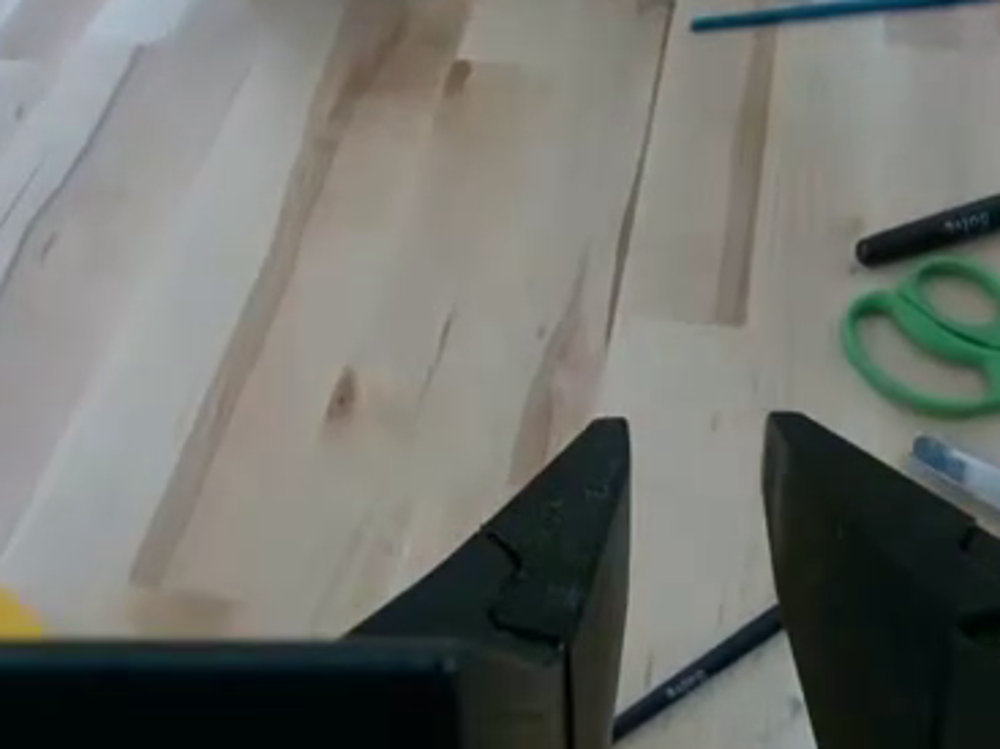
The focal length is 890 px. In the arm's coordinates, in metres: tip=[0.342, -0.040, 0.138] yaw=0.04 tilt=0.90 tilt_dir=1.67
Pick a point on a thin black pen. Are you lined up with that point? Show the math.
Thin black pen: at (690, 671)
Where the gripper would land, going straight down: (694, 660)
Offset right in the picture ~ -0.001 m
Offset up in the picture ~ -0.002 m
Picture right, in the arm's axes = (cos(yaw), sin(yaw)) = (cos(0.04), sin(0.04)) = (0.999, 0.040)
Picture up, in the arm's axes = (-sin(yaw), cos(yaw)) = (-0.040, 0.999)
Move = offset right * picture right + offset up * picture up = -0.001 * (0.999, 0.040) + (-0.002) * (-0.040, 0.999) = (-0.001, -0.002) m
Target = tip + move = (0.342, -0.040) + (-0.001, -0.002) = (0.341, -0.042) m
Length of the move = sqrt((-0.001)**2 + (-0.002)**2) = 0.002 m
Lined up (within 0.02 m)? 0.002 < 0.02, so yes
